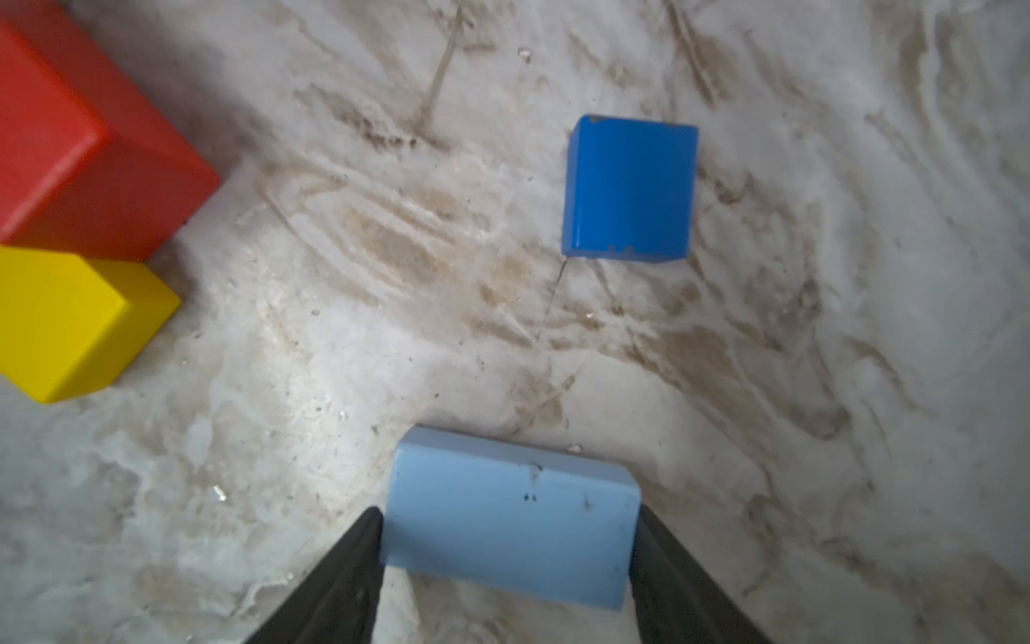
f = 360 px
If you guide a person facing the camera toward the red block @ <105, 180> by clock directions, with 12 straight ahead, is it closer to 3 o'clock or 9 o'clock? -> 3 o'clock
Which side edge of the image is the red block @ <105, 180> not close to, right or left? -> Right
